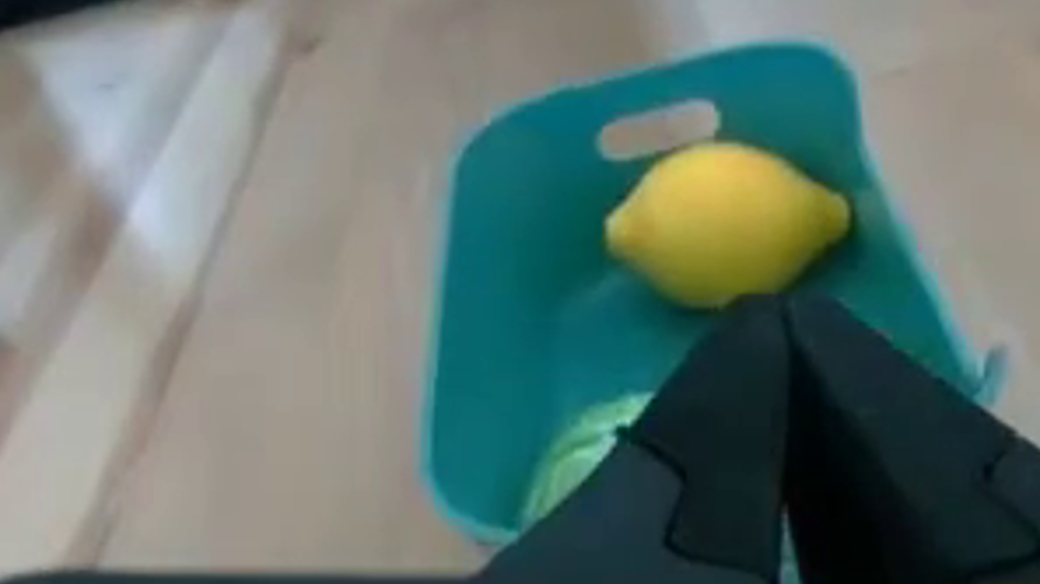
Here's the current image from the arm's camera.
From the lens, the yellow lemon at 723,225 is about 26.5 centimetres away.
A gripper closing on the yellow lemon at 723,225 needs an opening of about 4.5 centimetres.
